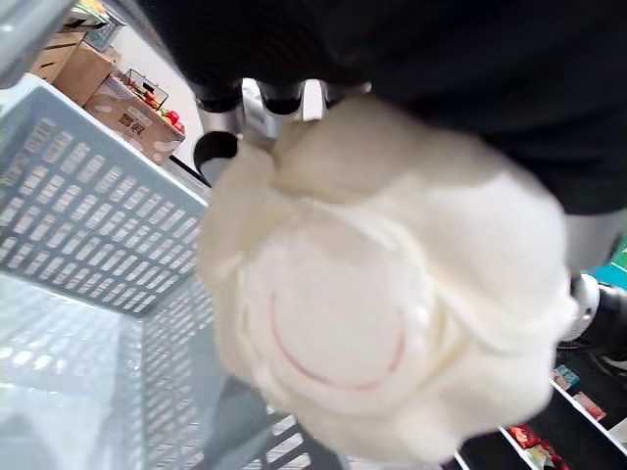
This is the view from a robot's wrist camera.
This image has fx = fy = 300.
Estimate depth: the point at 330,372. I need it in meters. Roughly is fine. That's 0.06 m.
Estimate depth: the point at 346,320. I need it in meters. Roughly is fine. That's 0.06 m.
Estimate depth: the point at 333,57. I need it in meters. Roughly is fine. That's 0.06 m.
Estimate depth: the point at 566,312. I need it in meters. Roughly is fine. That's 0.06 m.
